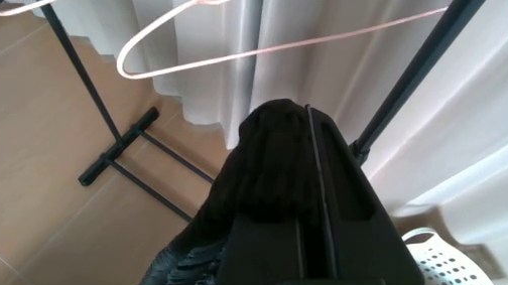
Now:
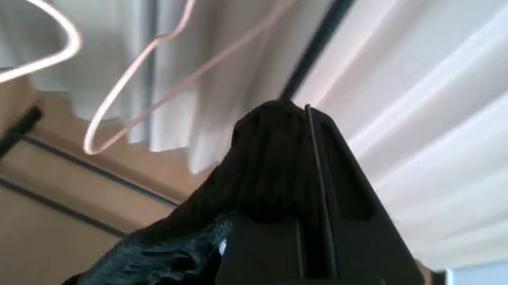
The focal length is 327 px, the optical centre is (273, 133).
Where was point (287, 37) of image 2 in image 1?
[389, 57]
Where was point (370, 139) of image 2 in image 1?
[480, 176]
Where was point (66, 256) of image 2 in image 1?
[161, 244]
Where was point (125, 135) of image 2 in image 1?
[224, 140]
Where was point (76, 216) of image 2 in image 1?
[174, 209]
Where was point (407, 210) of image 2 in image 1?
out of view
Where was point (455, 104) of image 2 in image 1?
out of view
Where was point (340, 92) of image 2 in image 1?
[446, 119]
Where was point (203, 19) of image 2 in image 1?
[302, 36]
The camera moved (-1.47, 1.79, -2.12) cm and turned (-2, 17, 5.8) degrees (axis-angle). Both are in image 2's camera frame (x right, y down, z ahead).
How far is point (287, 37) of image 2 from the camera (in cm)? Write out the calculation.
Same point in image 1: (389, 57)
Lens distortion: small
With the camera's turn undone = (389, 57) rotated by (2, -17, -5.8) degrees = (280, 43)
Shift in x = 280 - 287 = -7 px, too small to triangulate
Depth: about 69.0 cm
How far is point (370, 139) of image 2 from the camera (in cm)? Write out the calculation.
Same point in image 1: (480, 176)
Lens distortion: small
With the camera's turn undone = (480, 176) rotated by (2, -17, -5.8) degrees = (365, 146)
Shift in y = 146 - 139 = 7 px, too small to triangulate
Depth: about 82.2 cm
